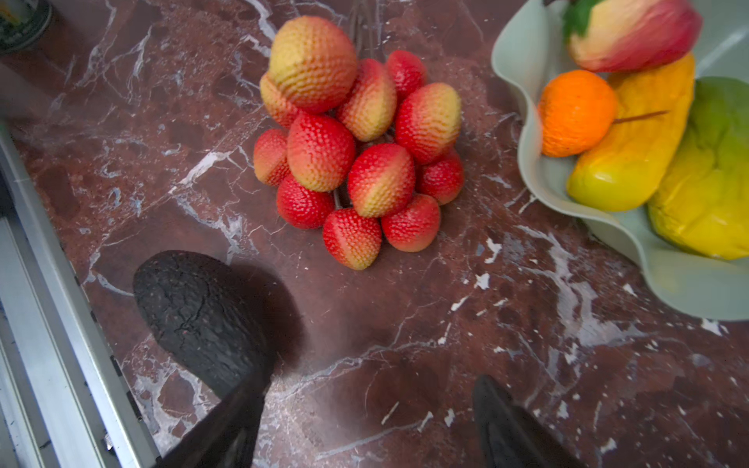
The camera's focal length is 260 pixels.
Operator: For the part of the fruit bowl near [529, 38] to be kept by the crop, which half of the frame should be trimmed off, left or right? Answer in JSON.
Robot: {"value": "left"}
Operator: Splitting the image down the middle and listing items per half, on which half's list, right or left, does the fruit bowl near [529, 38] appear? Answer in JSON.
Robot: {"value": "right"}
